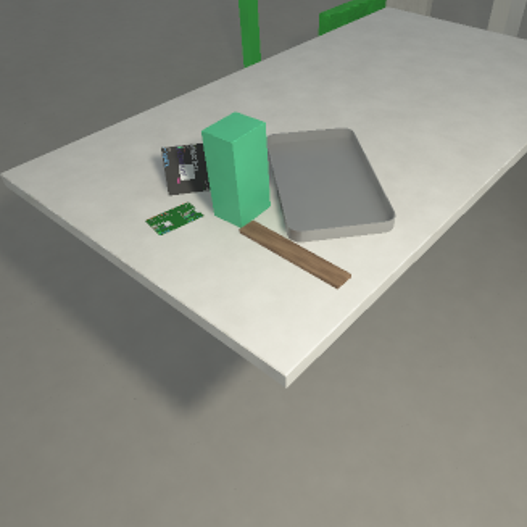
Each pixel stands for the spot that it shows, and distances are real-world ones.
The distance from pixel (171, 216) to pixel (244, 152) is 0.19 meters.
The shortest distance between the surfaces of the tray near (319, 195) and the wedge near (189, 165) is 0.10 meters.
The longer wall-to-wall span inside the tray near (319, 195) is 0.32 meters.
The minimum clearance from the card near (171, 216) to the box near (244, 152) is 0.02 meters.
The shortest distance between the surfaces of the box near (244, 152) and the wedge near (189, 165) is 0.05 meters.
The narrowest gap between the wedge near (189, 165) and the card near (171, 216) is 0.03 meters.
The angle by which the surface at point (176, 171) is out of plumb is 50°.
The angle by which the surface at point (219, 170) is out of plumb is 0°.
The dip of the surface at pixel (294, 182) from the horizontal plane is 0°.
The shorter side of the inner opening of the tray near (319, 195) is 0.18 meters.
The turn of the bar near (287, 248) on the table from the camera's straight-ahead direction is 43°.
